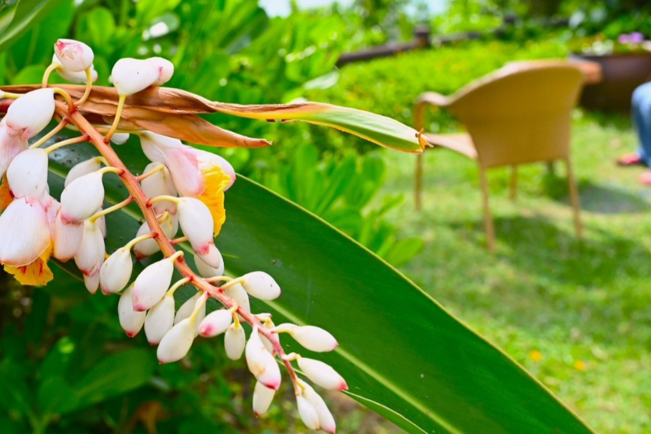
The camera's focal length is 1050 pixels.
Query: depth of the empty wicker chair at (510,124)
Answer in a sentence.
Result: Measured from the camera, the empty wicker chair at (510,124) is 4.38 meters away.
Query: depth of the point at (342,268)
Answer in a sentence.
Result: Measured from the camera, the point at (342,268) is 1.97 meters away.
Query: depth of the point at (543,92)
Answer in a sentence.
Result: Measured from the camera, the point at (543,92) is 4.36 meters away.
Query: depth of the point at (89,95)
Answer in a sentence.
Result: Measured from the camera, the point at (89,95) is 1.94 meters away.
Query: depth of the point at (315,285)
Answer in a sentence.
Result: Measured from the camera, the point at (315,285) is 1.97 meters away.
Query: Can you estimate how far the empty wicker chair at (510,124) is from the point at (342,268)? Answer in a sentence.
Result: The actual distance between the point at (342,268) and the empty wicker chair at (510,124) is close to 2.52 meters.
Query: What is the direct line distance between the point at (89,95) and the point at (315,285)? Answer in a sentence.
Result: The straight-line distance between the point at (89,95) and the point at (315,285) is 0.54 meters.
